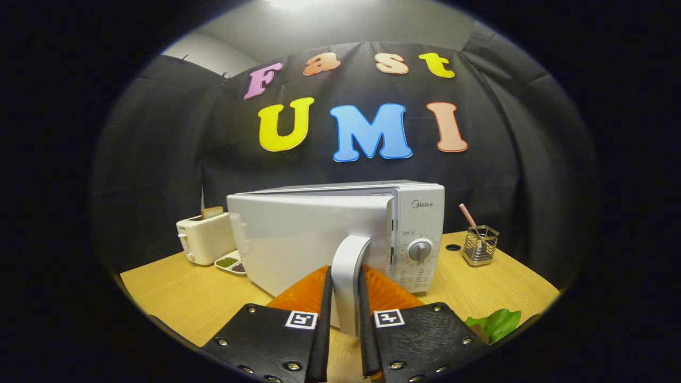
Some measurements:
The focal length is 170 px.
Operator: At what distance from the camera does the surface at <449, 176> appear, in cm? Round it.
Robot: 64 cm
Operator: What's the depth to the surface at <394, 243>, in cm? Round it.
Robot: 27 cm
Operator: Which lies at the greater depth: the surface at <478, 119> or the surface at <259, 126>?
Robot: The surface at <259, 126>
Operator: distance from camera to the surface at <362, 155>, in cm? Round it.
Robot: 70 cm
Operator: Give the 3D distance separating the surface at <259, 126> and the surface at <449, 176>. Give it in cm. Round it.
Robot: 96 cm
